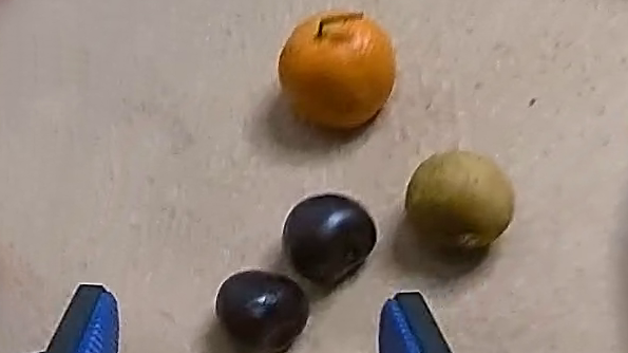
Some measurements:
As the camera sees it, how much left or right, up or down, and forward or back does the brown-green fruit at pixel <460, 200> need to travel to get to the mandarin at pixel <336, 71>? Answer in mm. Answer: left by 27 / up by 35 / forward by 35
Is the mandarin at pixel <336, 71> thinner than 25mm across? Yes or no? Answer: no
